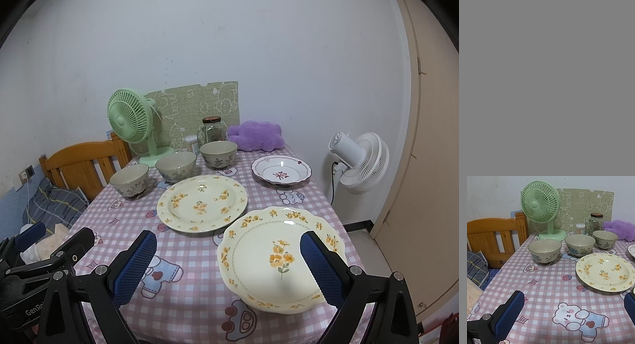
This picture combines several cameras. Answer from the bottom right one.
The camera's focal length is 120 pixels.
[INFO] distance camera to the purple plush at (621, 232): 0.59 meters.
[INFO] closer to camera (the wooden headboard at (488, 236) vs the green fan at (541, 206)): The green fan.
[INFO] straight-line distance pixel (581, 281) to the purple plush at (621, 232): 0.44 meters.
[INFO] the large round yellow-flowered plate at (606, 272) camera range: 0.38 meters.
[INFO] camera distance difference pixel (489, 234) vs pixel (622, 241): 0.28 meters.
[INFO] distance the wooden headboard at (488, 236) to the green fan at (541, 206): 0.62 meters.
